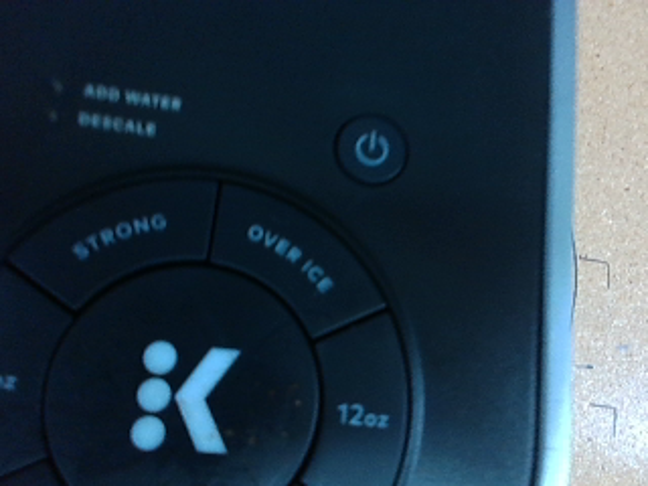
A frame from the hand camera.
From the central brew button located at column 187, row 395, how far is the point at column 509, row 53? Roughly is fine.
8 centimetres

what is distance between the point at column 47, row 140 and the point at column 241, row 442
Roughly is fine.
5 centimetres

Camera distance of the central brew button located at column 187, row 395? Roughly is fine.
9 centimetres

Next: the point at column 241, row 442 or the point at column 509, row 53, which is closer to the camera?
the point at column 241, row 442

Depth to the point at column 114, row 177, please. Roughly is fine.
10 centimetres

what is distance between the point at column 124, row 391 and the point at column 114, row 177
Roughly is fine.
3 centimetres

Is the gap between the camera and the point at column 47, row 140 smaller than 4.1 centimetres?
no

